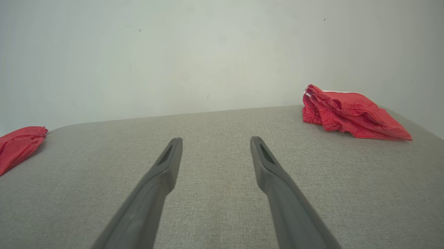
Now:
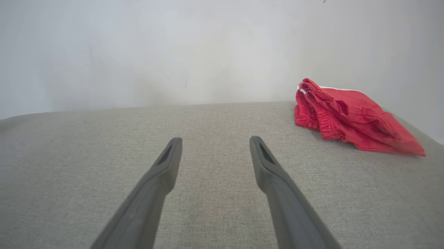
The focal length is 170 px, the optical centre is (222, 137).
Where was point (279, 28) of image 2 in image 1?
[287, 44]
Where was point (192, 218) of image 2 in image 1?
[228, 184]
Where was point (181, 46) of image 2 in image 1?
[204, 63]
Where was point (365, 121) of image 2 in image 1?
[357, 114]
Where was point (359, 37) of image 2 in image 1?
[359, 47]
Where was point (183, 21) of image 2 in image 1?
[206, 43]
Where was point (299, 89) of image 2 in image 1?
[305, 93]
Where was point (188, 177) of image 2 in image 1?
[222, 160]
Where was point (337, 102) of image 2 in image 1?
[333, 100]
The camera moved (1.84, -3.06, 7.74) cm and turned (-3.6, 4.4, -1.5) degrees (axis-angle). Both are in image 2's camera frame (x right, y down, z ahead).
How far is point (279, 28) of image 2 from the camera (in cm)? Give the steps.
Match in image 1: (287, 44)
Lens distortion: small
Corrected for the turn = (287, 44) rotated by (3.6, -4.4, 1.5) degrees = (277, 34)
Disparity in y = 34 − 28 = 6 px, too small to triangulate
Depth ≈ 44.6 cm
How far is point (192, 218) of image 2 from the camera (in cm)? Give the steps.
Match in image 1: (228, 184)
Lens distortion: small
Corrected for the turn = (228, 184) rotated by (3.6, -4.4, 1.5) degrees = (214, 173)
Disparity in y = 173 − 218 = -45 px
Pixels from centre = 173 − 137 = 36 px
Depth = (focal length × move down − pixels from centre × move ahead) ÷ disparity = (170 × (-3.06) − 36 × 7.74) ÷ (-45) = (-520.2 − 278.64) ÷ (-45) = -798.84 ÷ (-45) = 17.8 cm
